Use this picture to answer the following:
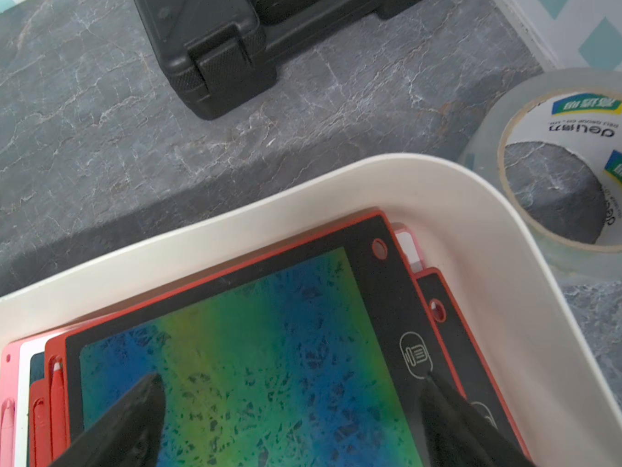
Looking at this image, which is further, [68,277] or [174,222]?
[174,222]

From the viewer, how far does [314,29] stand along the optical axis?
21.3 cm

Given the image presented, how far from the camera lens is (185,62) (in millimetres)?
193

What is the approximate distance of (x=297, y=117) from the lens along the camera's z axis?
0.787ft

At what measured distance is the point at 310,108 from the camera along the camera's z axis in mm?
240

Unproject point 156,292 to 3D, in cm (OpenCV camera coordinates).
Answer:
(-9.4, 3.3, 18.4)

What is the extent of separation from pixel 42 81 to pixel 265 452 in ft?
1.209

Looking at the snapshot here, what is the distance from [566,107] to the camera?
177 mm

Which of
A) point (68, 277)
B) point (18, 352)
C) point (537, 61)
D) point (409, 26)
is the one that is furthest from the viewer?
point (409, 26)

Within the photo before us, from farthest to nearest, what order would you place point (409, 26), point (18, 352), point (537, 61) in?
point (409, 26), point (537, 61), point (18, 352)

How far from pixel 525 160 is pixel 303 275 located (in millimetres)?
163

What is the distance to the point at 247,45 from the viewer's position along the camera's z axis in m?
0.199

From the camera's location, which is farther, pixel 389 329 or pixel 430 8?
pixel 430 8

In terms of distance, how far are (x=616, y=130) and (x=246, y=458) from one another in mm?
256

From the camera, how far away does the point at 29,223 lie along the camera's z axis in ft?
0.817

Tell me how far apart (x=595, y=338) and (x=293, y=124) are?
0.735ft

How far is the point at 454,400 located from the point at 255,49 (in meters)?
0.211

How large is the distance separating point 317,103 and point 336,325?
0.521ft

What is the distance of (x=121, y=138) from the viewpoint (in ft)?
0.846

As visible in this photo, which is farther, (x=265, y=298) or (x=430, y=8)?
(x=430, y=8)

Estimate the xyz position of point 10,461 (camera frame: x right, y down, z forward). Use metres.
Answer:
(-0.179, 0.127, 0.178)

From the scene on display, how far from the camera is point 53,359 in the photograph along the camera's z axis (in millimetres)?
184

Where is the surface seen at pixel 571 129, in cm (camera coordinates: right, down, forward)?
(15.6, -5.9, 19.3)
